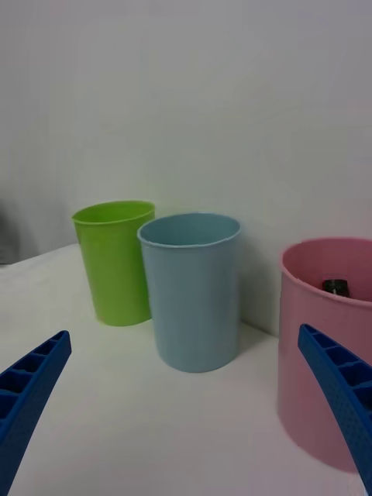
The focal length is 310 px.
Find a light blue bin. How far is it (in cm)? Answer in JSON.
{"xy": [191, 274], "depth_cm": 42.2}
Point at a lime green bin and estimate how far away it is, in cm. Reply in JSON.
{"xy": [111, 253], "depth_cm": 55.8}
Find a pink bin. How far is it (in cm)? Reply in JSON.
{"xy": [302, 408], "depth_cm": 34.4}
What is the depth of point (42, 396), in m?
0.107
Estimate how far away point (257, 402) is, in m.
0.426
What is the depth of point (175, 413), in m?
0.419
